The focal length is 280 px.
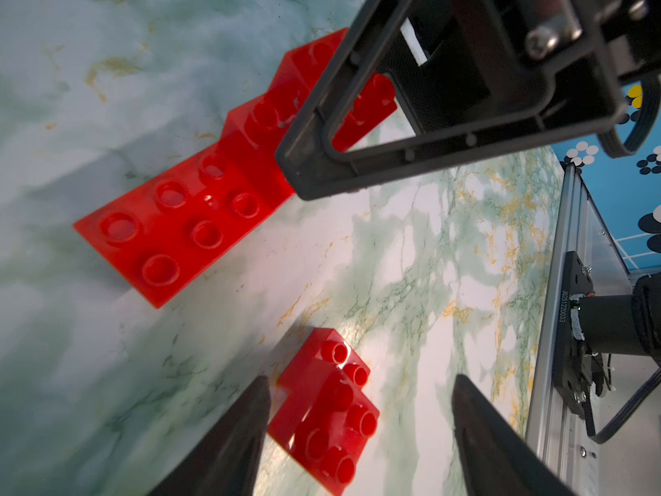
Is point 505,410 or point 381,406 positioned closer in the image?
point 381,406

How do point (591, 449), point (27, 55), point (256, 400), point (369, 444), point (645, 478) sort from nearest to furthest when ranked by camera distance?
point (256, 400) → point (27, 55) → point (369, 444) → point (591, 449) → point (645, 478)

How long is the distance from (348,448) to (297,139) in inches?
4.58

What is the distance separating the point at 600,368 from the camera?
1.020 feet

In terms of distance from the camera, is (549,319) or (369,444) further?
(549,319)

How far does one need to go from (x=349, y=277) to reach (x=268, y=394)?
84mm

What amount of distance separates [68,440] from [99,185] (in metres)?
0.083

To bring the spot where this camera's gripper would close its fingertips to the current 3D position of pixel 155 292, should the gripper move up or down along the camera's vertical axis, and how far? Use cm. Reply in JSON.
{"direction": "up", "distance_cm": 3.3}

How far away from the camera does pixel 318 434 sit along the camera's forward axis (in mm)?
116

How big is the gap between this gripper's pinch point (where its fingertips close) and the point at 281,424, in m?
0.042

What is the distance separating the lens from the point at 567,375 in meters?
0.281

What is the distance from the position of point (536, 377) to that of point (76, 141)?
0.390 metres

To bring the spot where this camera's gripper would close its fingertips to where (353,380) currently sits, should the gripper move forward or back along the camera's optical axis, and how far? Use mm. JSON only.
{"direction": "forward", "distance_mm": 41}

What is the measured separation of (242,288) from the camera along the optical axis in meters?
0.139

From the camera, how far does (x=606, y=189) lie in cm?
45.7

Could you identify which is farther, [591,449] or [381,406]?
[591,449]

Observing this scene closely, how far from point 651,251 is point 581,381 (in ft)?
1.341

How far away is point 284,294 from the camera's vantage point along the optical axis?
0.150 metres

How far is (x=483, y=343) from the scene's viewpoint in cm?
23.6

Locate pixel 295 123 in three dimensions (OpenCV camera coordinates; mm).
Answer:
(-8, -29, 69)

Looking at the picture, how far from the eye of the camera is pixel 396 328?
7.33 inches

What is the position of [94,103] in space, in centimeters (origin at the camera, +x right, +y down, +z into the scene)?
(-9.6, -5.6, 12.1)

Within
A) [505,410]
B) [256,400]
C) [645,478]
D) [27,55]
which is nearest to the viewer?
[256,400]

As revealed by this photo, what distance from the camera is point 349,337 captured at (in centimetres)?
16.6

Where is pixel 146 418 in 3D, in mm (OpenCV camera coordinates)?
(-67, 59, 114)

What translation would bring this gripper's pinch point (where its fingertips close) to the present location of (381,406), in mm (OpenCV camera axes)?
(22, 44, 72)
